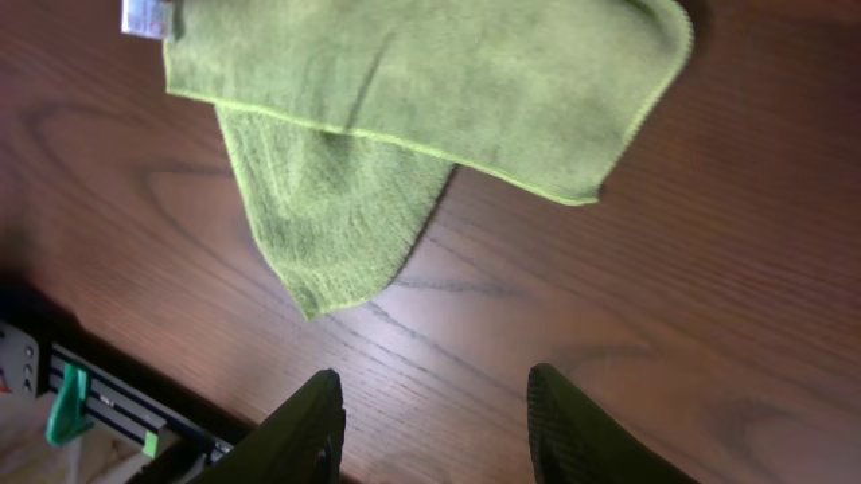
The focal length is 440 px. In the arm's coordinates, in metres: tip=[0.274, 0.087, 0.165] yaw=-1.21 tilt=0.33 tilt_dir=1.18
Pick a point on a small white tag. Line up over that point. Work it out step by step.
Small white tag: pixel (139, 22)
Going straight down, the gripper lands at: (501, 240)
Error right in the image ~ -0.212 m
Error up in the image ~ 0.128 m
Image right, in the arm's axes = (cos(yaw), sin(yaw)) = (cos(-1.21), sin(-1.21)) = (0.353, -0.936)
Image up, in the arm's axes = (-sin(yaw), cos(yaw)) = (0.936, 0.353)
Move = error right * image right + error up * image up = -0.212 * (0.353, -0.936) + 0.128 * (0.936, 0.353) = (0.045, 0.244) m
Goal = tip + move = (0.274, 0.087) + (0.045, 0.244) = (0.319, 0.331) m
Distance to move = sqrt(0.045**2 + 0.244**2) = 0.248 m
Lined up to begin with (within 0.02 m)? 0.248 >= 0.02, so no
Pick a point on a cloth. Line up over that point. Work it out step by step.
Cloth: pixel (509, 88)
Going straight down, the gripper lands at: (501, 240)
Error right in the image ~ 0.003 m
Error up in the image ~ 0.087 m
Image right, in the arm's axes = (cos(yaw), sin(yaw)) = (cos(-1.21), sin(-1.21)) = (0.353, -0.936)
Image up, in the arm's axes = (-sin(yaw), cos(yaw)) = (0.936, 0.353)
Move = error right * image right + error up * image up = 0.003 * (0.353, -0.936) + 0.087 * (0.936, 0.353) = (0.082, 0.028) m
Goal = tip + move = (0.274, 0.087) + (0.082, 0.028) = (0.356, 0.115) m
Distance to move = sqrt(0.082**2 + 0.028**2) = 0.087 m
Lined up to begin with (within 0.02 m)? 0.087 >= 0.02, so no
